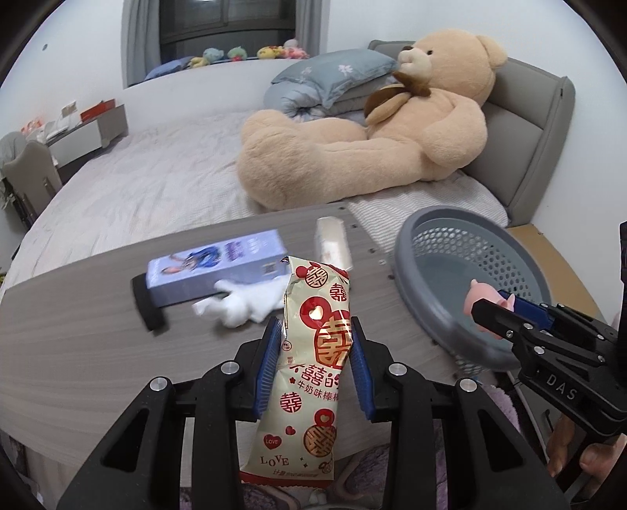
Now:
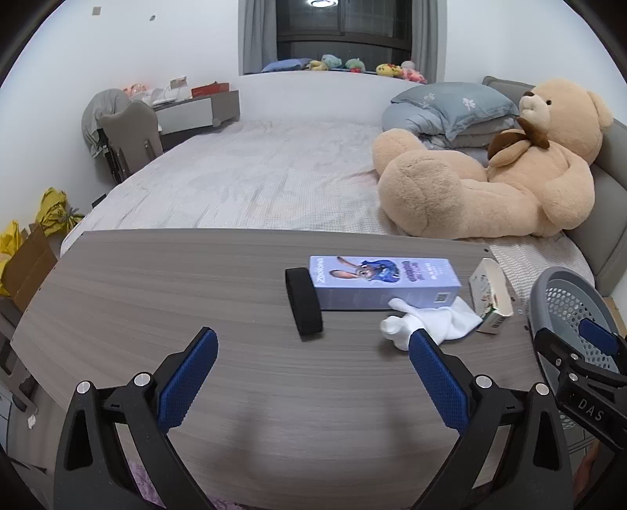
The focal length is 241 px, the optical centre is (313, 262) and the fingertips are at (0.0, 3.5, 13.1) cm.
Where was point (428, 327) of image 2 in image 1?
[248, 301]
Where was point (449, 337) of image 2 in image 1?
[279, 306]
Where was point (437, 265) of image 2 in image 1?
[262, 238]
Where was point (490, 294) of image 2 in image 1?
[323, 253]
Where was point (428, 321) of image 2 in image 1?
[249, 295]
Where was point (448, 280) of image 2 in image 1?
[271, 250]
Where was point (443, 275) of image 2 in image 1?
[266, 246]
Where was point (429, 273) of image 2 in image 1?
[251, 248]
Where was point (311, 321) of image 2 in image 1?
[149, 319]
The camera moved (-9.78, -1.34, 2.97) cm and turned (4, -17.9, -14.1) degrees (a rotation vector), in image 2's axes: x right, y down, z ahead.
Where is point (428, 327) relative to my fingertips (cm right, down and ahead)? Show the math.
Same point in image 1: (248, 301)
Lens distortion: too large to triangulate
Depth by eye ≈ 18.4 cm
Right of the camera ≈ 9.8 cm
Down from the camera ≈ 5.5 cm
Offset = (right, down, depth) - fingertips = (9.8, 5.5, 18.4) - (0.0, 3.5, 13.1) = (9.8, 2.0, 5.3) cm
Between the fingers? no
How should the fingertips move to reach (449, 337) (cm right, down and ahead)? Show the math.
Same point in image 1: (279, 306)
Lens distortion: too large to triangulate
Depth by eye ≈ 18.9 cm
Right of the camera ≈ 12.5 cm
Down from the camera ≈ 6.8 cm
Offset = (right, down, depth) - fingertips = (12.5, 6.8, 18.9) - (0.0, 3.5, 13.1) = (12.5, 3.3, 5.8) cm
Between the fingers? no
